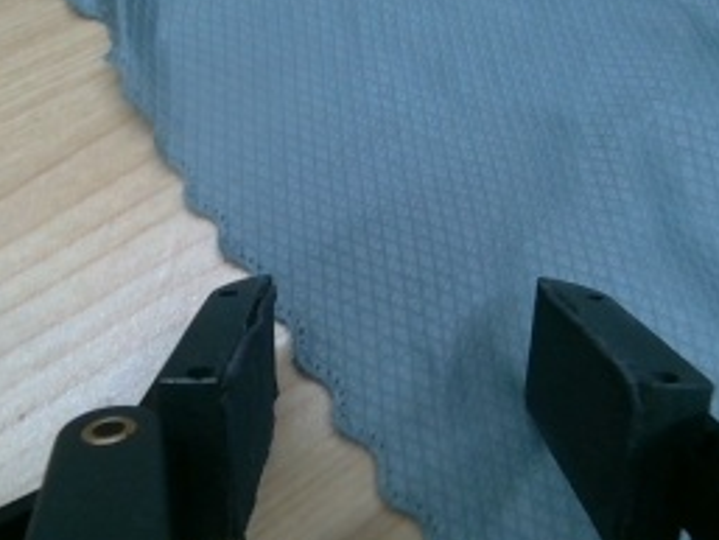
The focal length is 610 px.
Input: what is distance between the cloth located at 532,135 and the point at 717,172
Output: 1.5 inches
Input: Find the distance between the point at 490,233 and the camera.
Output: 4.9 inches
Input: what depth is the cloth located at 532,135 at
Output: 5.3 inches
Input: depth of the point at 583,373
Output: 3.1 inches
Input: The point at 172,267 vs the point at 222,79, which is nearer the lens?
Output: The point at 172,267
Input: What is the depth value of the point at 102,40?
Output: 5.6 inches
